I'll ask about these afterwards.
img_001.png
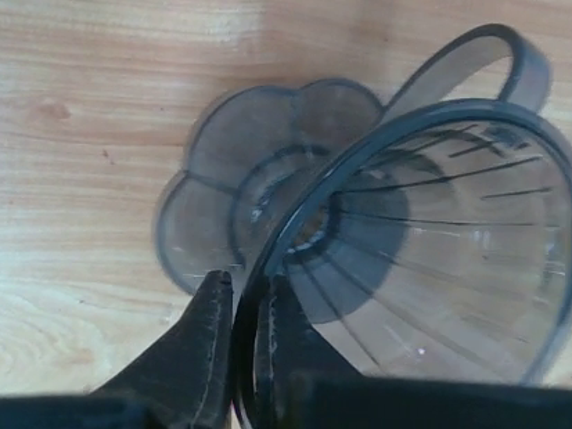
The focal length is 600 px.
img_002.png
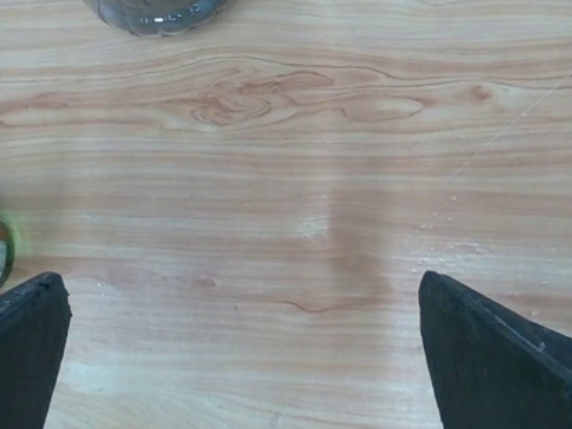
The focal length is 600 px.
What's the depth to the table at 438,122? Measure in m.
0.331 m.
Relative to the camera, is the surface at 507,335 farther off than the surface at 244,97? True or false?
False.
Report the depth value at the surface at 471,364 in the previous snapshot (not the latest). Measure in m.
0.176 m.
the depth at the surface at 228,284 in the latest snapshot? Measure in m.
0.331 m.
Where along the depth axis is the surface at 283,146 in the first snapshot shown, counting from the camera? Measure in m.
0.211 m.
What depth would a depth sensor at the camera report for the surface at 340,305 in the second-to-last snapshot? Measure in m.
0.188 m.
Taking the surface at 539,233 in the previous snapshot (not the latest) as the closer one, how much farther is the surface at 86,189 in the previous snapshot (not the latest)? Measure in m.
0.028 m.
